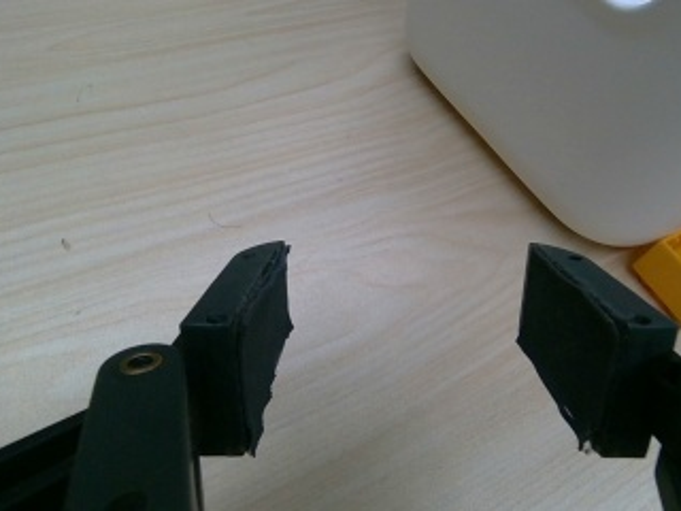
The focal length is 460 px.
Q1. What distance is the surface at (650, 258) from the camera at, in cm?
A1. ~17.1 centimeters

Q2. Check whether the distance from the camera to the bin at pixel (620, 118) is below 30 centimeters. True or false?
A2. true

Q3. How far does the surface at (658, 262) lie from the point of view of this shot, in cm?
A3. ~16.9 centimeters

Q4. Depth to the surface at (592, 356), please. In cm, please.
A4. ~7.5 centimeters

